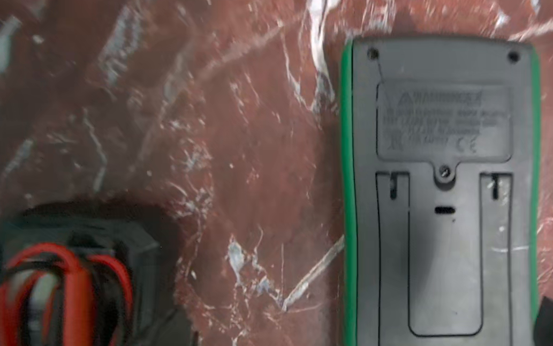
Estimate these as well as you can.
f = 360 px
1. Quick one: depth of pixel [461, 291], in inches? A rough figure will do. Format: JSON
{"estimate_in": 6}
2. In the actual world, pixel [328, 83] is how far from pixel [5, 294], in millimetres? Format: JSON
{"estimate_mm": 141}
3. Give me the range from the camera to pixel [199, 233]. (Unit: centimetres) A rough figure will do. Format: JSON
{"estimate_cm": 19}
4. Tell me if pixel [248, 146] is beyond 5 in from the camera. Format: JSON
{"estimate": true}
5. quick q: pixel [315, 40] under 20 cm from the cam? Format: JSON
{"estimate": true}
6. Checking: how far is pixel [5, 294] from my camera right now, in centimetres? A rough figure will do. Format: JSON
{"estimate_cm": 16}
